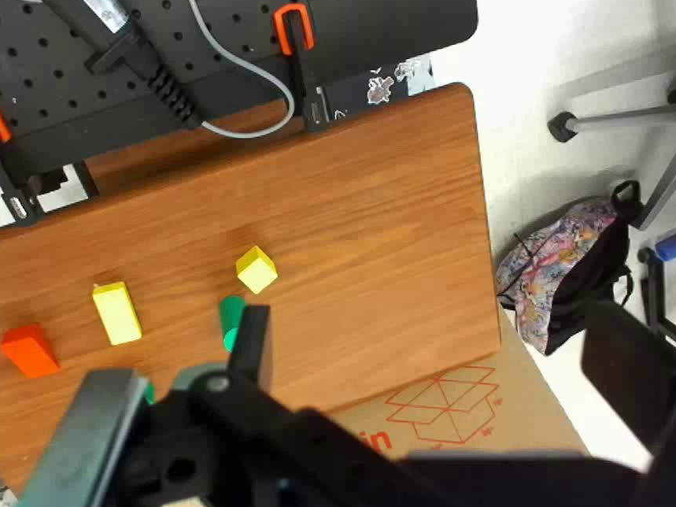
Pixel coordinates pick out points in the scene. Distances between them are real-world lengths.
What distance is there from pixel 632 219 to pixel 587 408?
27.80 inches

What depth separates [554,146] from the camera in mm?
1369

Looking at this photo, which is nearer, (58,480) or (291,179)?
(58,480)

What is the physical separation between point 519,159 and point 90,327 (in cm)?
108.2

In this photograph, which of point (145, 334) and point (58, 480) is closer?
point (58, 480)

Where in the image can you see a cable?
[259,72]

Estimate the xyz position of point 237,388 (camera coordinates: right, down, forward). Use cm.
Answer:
(-1.9, 2.5, 10.8)

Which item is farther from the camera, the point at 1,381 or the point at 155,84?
the point at 1,381

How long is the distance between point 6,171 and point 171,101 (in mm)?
146

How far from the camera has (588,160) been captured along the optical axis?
1.410 m

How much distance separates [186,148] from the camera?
2.033ft

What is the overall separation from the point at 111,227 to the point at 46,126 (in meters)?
0.102

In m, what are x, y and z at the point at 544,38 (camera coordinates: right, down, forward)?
(0.442, -0.459, 1.244)

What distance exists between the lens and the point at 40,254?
527 millimetres

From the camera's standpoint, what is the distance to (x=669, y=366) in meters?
0.120

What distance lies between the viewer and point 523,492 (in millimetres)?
84

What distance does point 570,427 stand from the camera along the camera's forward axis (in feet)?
2.030

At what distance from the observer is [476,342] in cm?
69.7
